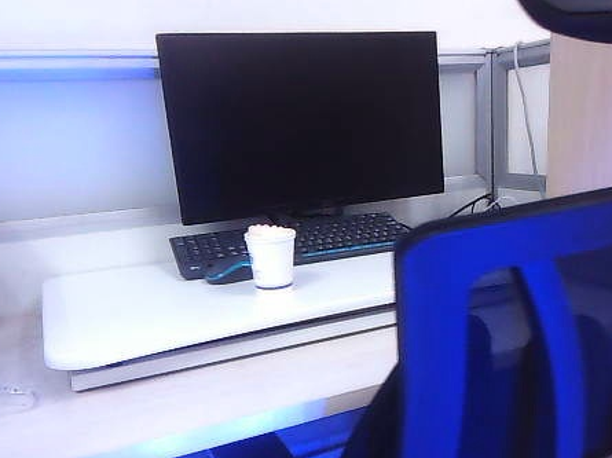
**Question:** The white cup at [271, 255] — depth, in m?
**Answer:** 0.948 meters

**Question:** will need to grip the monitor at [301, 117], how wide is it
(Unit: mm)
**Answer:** 338 millimeters

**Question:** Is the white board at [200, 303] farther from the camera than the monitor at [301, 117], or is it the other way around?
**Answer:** the monitor

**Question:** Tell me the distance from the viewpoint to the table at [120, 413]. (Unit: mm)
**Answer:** 721 millimeters

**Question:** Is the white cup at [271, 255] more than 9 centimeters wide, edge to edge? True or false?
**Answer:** false

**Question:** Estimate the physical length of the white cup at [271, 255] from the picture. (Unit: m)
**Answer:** 0.100 meters

